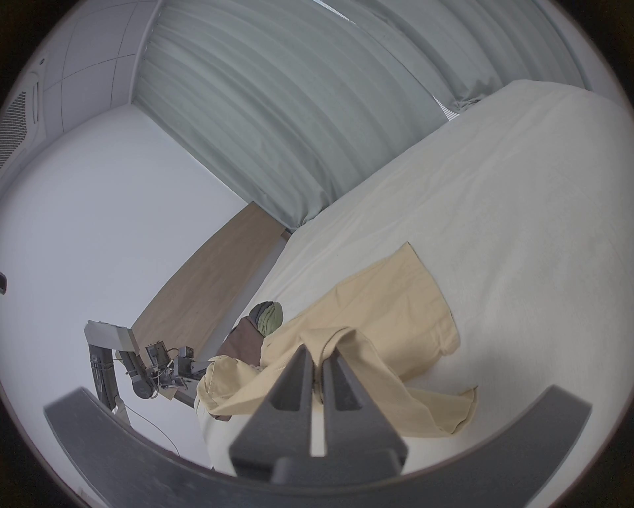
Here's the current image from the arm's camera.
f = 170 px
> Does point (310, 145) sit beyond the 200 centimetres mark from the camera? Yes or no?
no
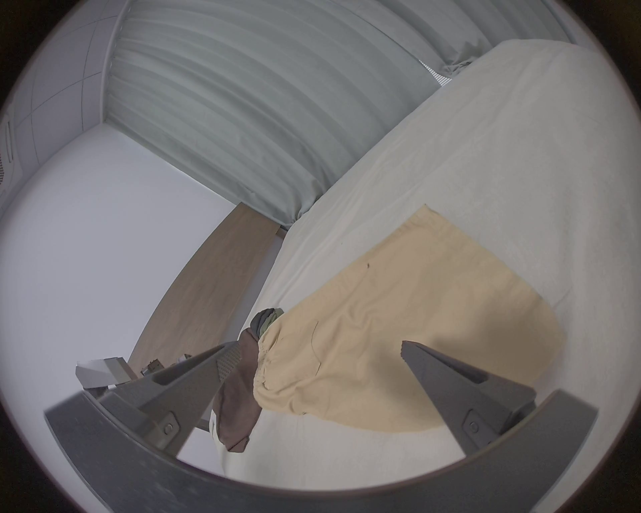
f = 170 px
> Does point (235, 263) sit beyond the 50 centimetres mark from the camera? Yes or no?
yes
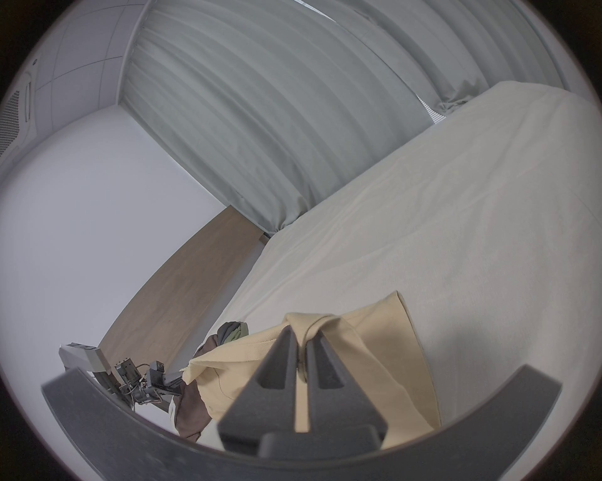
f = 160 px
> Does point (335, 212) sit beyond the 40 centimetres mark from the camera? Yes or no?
yes
